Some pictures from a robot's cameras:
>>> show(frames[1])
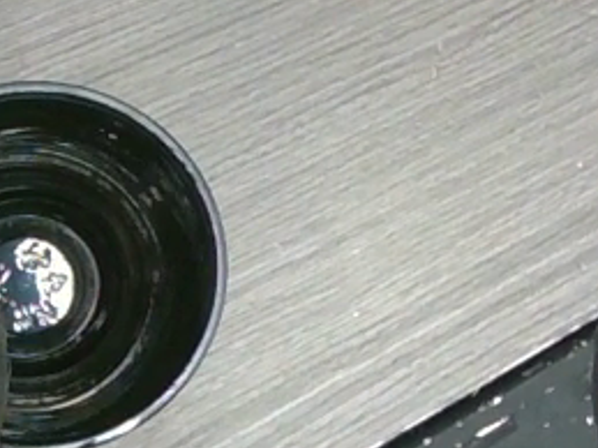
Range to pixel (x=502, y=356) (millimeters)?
387 millimeters

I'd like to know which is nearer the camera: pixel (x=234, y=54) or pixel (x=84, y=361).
pixel (x=84, y=361)

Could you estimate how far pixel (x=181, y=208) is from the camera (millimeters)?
260 millimeters

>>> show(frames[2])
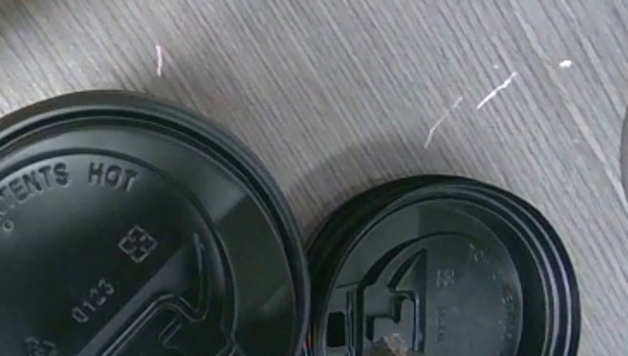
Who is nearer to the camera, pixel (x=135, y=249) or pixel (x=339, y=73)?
pixel (x=135, y=249)

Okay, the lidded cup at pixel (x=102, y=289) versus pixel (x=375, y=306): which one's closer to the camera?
the lidded cup at pixel (x=102, y=289)

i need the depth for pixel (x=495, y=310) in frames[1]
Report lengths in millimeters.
388 millimeters

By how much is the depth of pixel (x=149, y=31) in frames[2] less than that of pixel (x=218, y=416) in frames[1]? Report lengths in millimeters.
108 millimeters

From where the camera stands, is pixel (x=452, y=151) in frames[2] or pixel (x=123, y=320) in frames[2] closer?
pixel (x=123, y=320) in frames[2]

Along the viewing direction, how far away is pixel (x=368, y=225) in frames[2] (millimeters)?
232 millimeters

